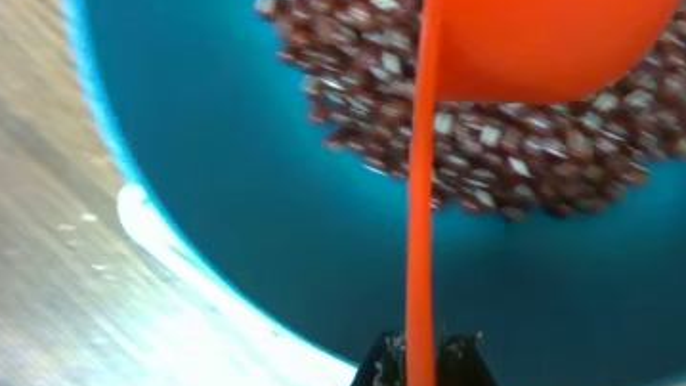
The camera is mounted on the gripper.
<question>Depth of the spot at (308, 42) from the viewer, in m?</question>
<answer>About 0.163 metres from the camera.</answer>
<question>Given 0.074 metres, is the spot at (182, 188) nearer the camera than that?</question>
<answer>no</answer>
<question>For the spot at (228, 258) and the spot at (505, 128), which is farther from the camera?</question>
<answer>The spot at (505, 128) sits farther back.</answer>
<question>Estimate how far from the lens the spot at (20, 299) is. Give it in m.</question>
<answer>0.273 metres.</answer>
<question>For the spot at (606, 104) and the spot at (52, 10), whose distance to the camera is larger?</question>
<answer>That would be the spot at (52, 10).</answer>
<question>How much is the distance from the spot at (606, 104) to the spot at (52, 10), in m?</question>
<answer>Best guess: 0.210 metres.</answer>
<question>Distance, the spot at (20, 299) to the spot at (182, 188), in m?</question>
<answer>It's about 0.176 metres.</answer>
